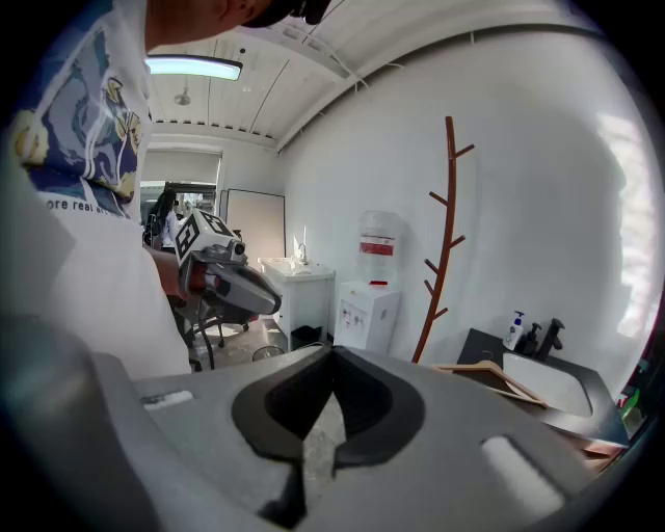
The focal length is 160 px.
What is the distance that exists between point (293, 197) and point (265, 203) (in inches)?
20.45

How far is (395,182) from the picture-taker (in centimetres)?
96.3

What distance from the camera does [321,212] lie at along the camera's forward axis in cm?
165.9

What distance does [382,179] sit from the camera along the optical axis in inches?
40.89

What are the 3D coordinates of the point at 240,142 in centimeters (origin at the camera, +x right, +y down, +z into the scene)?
(-170.7, -225.2, 218.8)

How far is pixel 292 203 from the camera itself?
7.442 ft

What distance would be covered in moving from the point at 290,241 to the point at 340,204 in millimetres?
1205

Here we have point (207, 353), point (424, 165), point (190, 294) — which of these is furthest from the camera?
point (207, 353)

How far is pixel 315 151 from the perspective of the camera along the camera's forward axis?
173.3 cm

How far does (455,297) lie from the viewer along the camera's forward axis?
0.715 m

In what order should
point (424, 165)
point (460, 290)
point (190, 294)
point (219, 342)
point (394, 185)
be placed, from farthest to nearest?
point (219, 342)
point (394, 185)
point (424, 165)
point (460, 290)
point (190, 294)

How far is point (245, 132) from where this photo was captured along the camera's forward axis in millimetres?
2095

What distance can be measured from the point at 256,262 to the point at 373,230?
2005 mm

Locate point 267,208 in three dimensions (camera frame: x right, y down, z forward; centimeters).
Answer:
(-108.3, -93.8, 237.5)

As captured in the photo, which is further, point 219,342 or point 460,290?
point 219,342

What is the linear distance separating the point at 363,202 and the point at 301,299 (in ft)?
3.249

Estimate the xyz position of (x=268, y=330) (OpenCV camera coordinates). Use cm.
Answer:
(-77.7, 78.3, 171.5)

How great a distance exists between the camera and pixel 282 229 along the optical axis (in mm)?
2529

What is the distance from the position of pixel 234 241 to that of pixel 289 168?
274.3 cm

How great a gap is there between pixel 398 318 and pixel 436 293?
1.571 feet

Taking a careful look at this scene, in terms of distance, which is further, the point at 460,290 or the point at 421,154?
the point at 421,154

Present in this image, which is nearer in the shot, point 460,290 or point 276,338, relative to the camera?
point 460,290

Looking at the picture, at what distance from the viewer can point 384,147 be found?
987mm
